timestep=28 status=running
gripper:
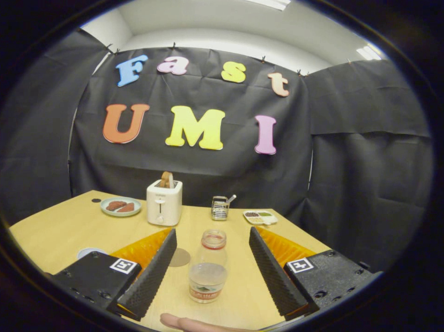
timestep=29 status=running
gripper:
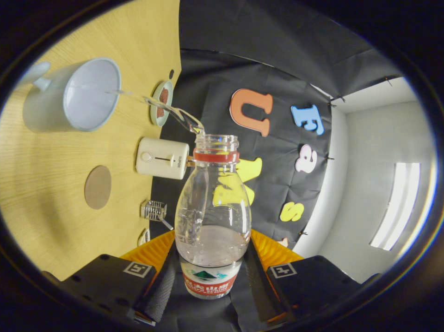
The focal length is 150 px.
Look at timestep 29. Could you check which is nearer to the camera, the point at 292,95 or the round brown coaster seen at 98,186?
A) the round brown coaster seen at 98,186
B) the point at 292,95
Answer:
A)
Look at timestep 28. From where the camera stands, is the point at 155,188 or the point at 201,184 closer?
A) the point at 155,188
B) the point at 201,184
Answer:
A)
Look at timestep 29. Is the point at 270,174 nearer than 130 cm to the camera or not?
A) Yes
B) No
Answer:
A)
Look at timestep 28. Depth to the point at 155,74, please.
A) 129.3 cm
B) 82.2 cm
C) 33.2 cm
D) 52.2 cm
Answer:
B)
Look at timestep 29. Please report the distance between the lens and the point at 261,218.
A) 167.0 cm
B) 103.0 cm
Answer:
B)
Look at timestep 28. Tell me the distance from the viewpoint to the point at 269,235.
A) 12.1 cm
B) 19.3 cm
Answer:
A)
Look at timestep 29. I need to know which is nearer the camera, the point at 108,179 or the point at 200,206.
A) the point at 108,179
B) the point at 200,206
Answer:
B)
